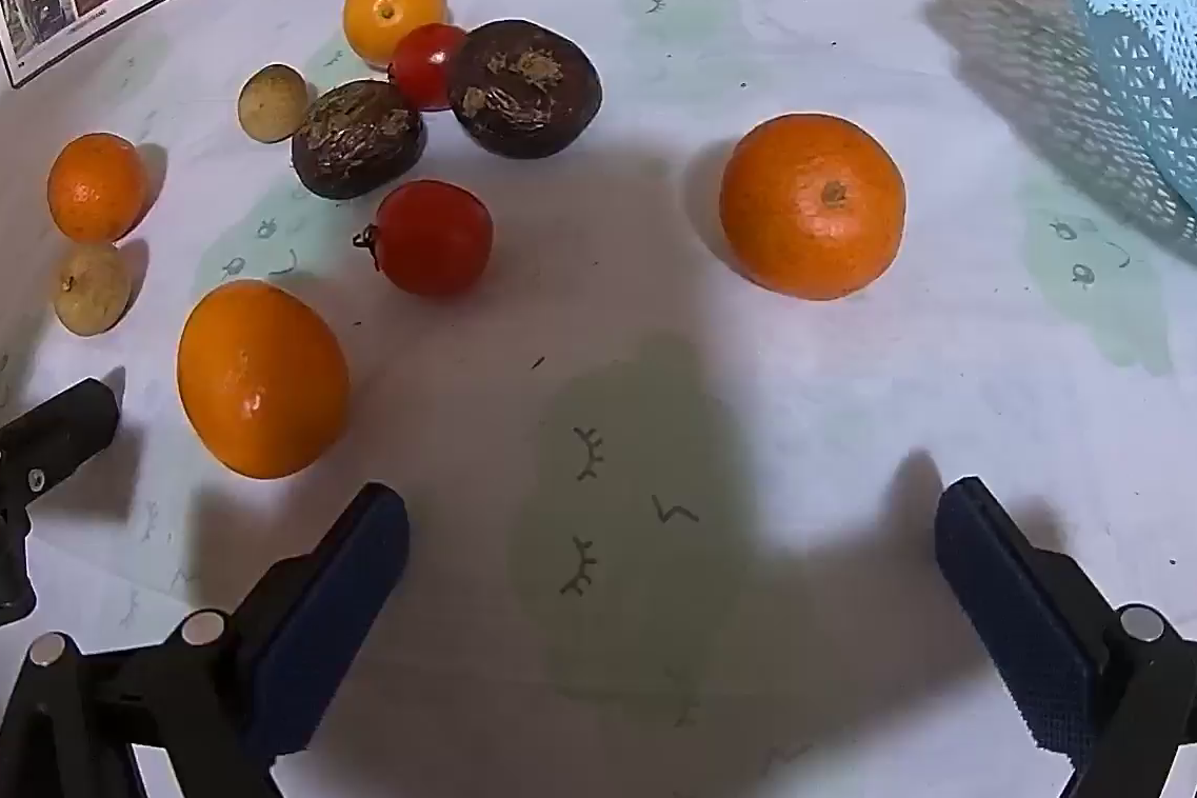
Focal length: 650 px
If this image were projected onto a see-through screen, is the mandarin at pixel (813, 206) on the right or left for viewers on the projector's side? Right.
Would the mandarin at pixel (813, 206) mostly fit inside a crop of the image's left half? No.
